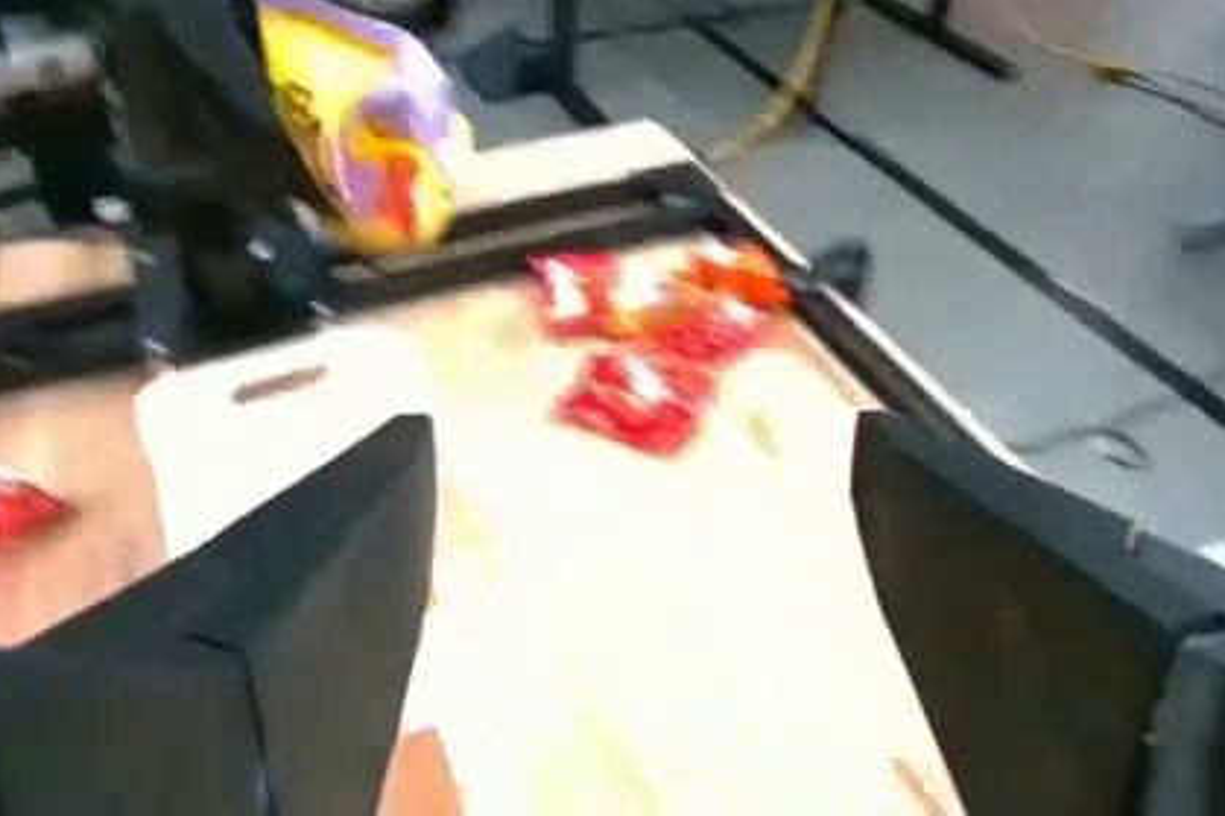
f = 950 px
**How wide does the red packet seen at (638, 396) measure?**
5.6 centimetres

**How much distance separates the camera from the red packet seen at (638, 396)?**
57.5 centimetres

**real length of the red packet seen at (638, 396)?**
8.3 centimetres

